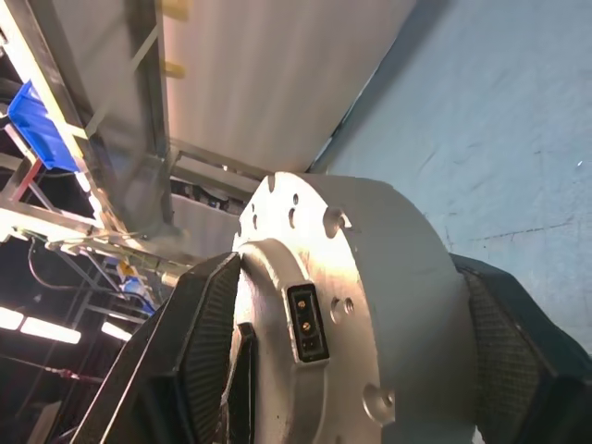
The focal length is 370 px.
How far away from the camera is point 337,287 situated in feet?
0.251

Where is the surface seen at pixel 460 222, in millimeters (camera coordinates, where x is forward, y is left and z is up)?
(274, -127, 0)

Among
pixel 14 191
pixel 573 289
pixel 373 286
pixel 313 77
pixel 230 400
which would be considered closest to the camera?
pixel 373 286

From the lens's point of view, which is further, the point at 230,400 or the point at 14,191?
the point at 14,191

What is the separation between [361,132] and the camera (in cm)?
64.5

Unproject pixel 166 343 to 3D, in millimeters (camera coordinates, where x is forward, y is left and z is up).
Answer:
(64, 22, -21)

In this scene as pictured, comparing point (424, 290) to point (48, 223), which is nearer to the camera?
point (424, 290)

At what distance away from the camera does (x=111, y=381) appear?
6.1cm

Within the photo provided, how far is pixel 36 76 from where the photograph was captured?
399 mm

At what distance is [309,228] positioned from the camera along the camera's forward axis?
88 millimetres

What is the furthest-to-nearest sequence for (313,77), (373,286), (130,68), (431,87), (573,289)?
1. (313,77)
2. (130,68)
3. (431,87)
4. (573,289)
5. (373,286)

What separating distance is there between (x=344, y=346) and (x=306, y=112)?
0.798m

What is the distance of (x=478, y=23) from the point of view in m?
0.346

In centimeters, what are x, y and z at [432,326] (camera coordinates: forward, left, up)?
(7.2, -2.8, -2.1)

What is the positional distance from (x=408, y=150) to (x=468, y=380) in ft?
1.205

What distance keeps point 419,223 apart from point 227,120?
0.882 meters

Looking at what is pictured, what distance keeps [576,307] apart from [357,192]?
5.86 inches

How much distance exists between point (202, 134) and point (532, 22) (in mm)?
833

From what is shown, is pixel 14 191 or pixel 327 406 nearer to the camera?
pixel 327 406

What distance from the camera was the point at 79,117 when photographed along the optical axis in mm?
469

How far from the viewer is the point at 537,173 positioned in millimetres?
216

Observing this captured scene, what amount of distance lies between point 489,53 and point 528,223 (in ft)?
0.584

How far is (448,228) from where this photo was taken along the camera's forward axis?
286mm
